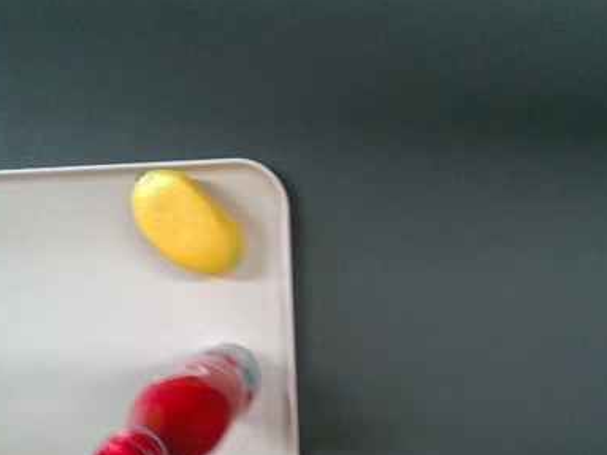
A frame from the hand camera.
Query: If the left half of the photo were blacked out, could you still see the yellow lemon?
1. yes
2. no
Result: 2.
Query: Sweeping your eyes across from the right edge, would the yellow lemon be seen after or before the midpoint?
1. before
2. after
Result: 2.
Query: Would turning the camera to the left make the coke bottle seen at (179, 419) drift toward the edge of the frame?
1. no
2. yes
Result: 1.
